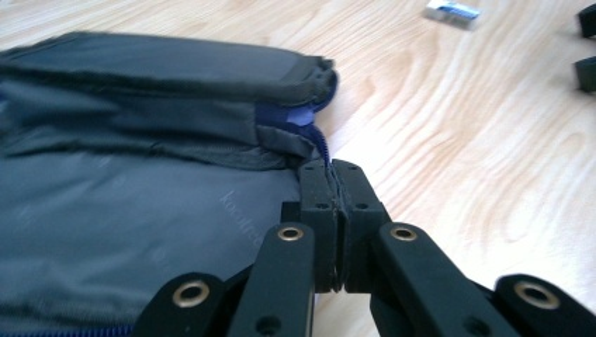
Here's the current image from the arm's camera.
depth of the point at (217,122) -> 0.188 meters
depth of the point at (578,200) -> 0.168 meters
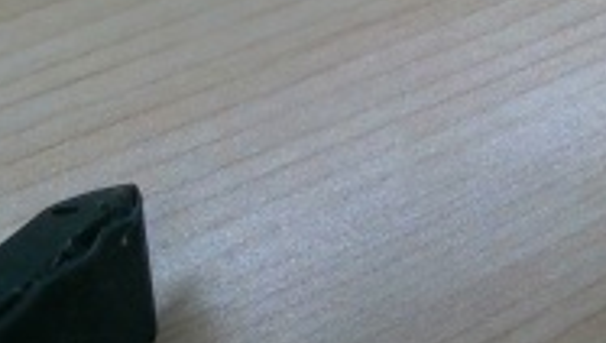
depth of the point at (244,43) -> 0.129 meters
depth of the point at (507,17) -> 0.126 meters
